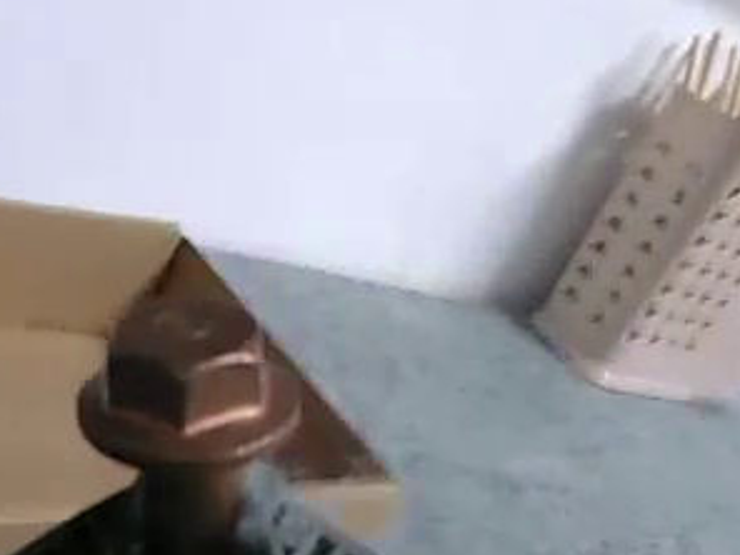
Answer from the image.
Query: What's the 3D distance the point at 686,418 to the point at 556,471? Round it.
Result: 18 centimeters
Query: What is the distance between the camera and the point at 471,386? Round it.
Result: 57 centimeters
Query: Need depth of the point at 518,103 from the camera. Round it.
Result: 59 centimeters
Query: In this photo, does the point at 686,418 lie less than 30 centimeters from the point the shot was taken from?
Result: Nope
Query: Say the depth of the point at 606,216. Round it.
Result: 63 centimeters
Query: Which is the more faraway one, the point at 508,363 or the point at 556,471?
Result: The point at 508,363
